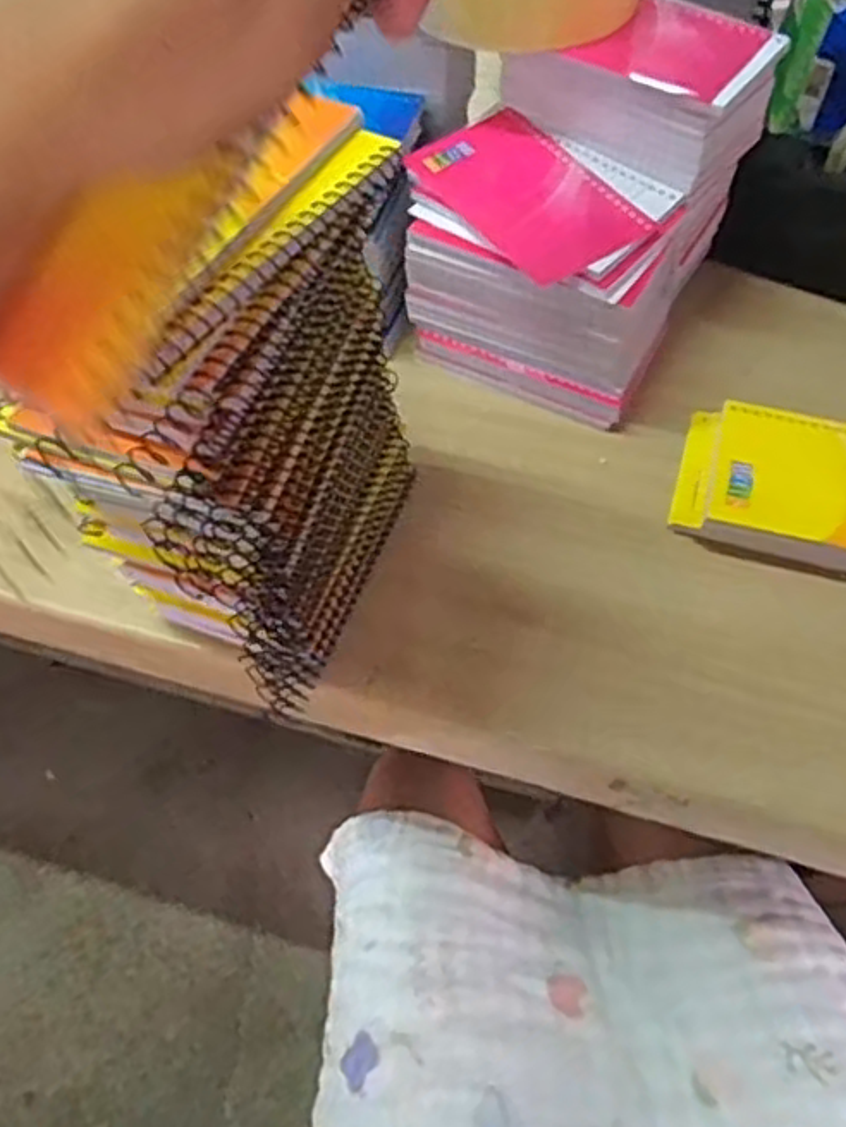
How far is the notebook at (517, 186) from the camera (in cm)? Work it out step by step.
Edges: (407, 161), (657, 229)
Physical size: about 14.0 cm
Size in the image = sqrt((657 - 407)^2 + (229 - 161)^2) = 259 px
Focal length: about 960 px
Depth = focal length * physical size / size in the image = 960 * 14.0 / 259 = 51.9 cm
